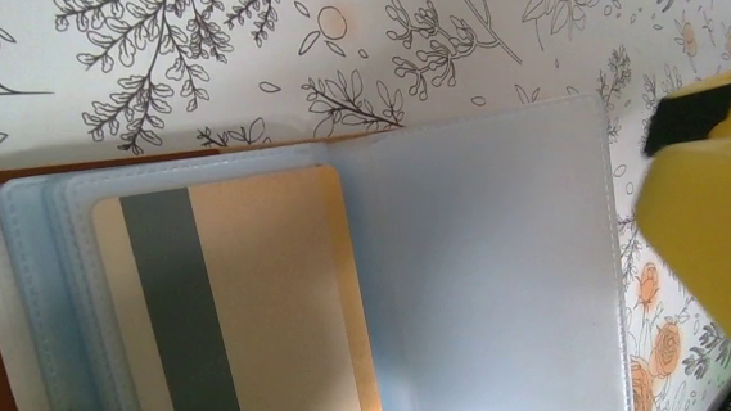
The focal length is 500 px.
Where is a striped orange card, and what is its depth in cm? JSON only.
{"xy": [233, 272], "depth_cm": 10.6}
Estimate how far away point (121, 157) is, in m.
0.105
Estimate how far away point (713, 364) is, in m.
0.283
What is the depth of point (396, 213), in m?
0.124
